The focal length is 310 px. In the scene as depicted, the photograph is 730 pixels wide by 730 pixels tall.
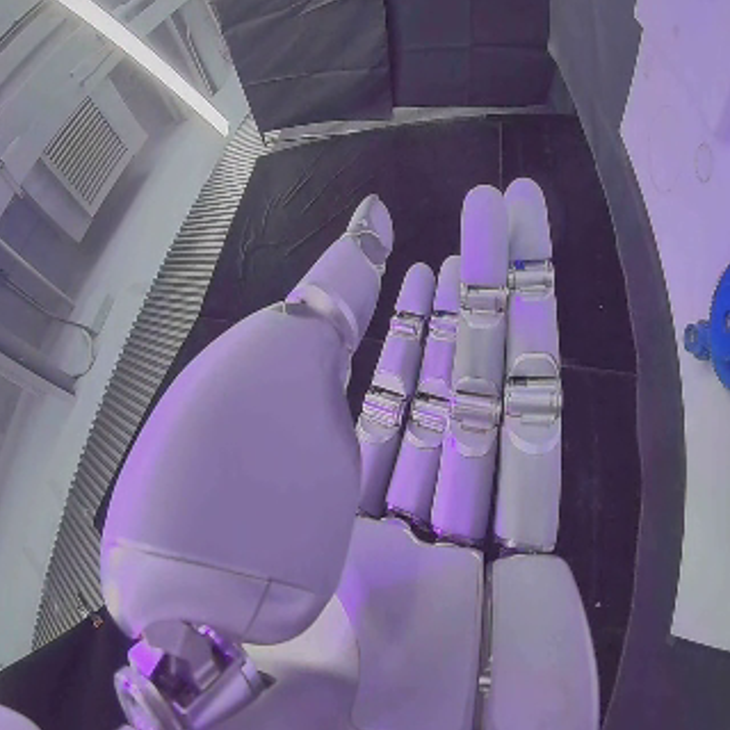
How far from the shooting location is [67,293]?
144.5 centimetres

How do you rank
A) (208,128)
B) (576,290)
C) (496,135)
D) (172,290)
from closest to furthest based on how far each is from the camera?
1. (576,290)
2. (496,135)
3. (172,290)
4. (208,128)

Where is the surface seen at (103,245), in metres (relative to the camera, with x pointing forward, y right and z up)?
(1.585, -1.796, 0.649)

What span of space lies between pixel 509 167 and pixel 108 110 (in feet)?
7.51

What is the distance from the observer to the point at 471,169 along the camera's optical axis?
1065 mm

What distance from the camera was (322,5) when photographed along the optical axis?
91.4 cm

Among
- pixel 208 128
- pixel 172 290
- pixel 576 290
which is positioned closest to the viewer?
pixel 576 290

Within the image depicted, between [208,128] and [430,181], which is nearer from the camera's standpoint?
[430,181]

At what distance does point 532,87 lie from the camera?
109.7 cm

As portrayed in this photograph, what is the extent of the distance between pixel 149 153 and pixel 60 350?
1.30 m

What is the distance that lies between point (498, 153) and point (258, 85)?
115.8 cm

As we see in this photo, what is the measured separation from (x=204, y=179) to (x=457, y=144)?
1.52m

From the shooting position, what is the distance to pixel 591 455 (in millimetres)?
665

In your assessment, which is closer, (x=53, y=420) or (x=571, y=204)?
(x=571, y=204)

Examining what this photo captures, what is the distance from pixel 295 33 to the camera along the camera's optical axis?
1.01 m

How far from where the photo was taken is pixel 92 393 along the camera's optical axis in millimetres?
1286

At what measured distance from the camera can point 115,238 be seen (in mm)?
1571

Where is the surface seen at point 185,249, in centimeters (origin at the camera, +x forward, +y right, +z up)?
(143.2, -95.4, 49.2)

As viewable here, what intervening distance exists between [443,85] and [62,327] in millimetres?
2564

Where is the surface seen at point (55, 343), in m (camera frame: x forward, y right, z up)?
(1.354, -1.973, 0.072)

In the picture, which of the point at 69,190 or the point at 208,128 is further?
the point at 208,128

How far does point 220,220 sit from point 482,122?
4.376 ft

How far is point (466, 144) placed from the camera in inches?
44.06
